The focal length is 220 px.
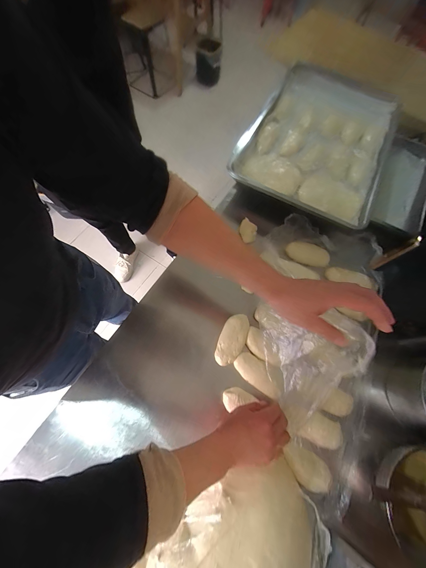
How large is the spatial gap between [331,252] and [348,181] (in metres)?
0.214

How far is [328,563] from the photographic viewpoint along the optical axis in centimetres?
36.7

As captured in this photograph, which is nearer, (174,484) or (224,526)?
(174,484)

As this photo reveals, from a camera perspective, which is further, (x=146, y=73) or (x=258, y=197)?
(x=146, y=73)

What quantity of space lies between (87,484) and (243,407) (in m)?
0.261

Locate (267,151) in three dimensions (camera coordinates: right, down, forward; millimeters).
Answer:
(166, -405, 661)

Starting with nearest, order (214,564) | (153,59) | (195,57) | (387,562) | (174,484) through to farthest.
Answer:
(174,484)
(214,564)
(387,562)
(195,57)
(153,59)

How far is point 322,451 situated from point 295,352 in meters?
0.210

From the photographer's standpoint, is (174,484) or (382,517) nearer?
(174,484)

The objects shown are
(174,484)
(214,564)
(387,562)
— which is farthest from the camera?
(387,562)

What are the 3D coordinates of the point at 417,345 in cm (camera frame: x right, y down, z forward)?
(48.1, 14.5, 50.8)

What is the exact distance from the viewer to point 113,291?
73.3cm

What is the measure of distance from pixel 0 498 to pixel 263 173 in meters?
0.743

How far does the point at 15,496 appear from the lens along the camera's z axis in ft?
0.671

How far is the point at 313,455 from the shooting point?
445mm

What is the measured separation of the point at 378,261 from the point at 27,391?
943 millimetres

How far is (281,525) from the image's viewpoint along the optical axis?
37.1cm

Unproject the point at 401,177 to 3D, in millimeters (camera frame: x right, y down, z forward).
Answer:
(689, -389, 791)

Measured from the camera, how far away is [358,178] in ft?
2.033

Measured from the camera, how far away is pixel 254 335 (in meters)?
0.522

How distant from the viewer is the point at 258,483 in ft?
1.280

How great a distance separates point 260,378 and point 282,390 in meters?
0.052

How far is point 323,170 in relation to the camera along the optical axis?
628mm
